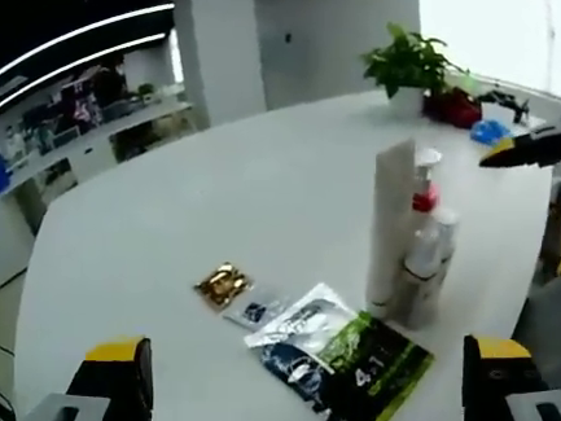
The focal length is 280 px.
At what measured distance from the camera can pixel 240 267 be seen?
0.372 m

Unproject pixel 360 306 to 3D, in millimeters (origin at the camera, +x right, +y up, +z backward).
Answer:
(89, -107, -285)

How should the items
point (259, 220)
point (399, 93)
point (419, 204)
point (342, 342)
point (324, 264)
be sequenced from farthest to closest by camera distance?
point (399, 93) > point (259, 220) > point (324, 264) > point (342, 342) > point (419, 204)

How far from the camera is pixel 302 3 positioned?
2.384 meters

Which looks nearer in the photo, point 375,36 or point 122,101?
point 375,36

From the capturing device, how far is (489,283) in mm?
268

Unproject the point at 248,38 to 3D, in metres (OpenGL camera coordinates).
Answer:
(-0.362, 1.795, -2.447)

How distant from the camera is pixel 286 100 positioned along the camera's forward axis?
3244 mm

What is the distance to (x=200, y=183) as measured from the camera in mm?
644

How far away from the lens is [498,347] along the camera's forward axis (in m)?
0.068

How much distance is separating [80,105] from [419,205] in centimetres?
455.0

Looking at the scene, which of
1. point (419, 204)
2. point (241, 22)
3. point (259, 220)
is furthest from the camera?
point (241, 22)

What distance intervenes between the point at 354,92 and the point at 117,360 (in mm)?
2903

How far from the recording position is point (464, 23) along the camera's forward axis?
141.6 cm

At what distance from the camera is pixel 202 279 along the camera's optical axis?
361 millimetres

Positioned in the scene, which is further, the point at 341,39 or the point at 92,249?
the point at 341,39

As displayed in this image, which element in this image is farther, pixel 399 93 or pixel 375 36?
pixel 375 36

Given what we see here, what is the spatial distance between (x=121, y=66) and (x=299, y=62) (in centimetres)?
330.4

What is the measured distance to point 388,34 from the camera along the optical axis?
6.447 feet

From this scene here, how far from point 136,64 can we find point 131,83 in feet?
1.215

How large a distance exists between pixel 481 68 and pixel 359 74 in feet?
3.959

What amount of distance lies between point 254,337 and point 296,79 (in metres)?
3.205

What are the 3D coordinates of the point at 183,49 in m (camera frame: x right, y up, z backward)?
(-1.046, 1.699, -2.416)
